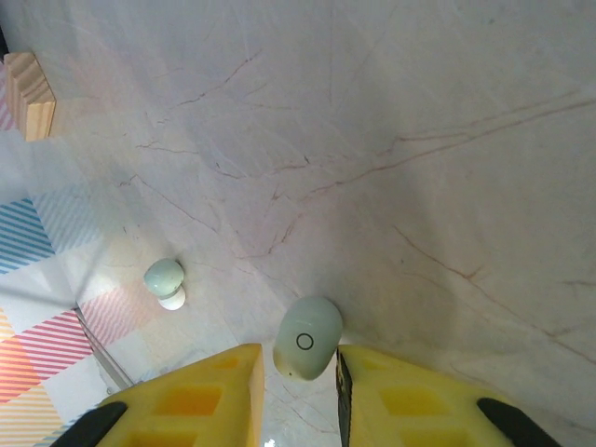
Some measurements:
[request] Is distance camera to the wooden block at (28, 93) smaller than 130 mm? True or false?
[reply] false
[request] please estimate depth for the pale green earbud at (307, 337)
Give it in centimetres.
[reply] about 8.9 cm
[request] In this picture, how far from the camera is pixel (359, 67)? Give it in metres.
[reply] about 0.064 m
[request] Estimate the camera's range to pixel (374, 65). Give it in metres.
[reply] about 0.062 m
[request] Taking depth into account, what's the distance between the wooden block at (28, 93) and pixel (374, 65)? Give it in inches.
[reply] about 8.6 in
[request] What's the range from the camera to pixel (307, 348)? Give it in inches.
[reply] about 3.5 in
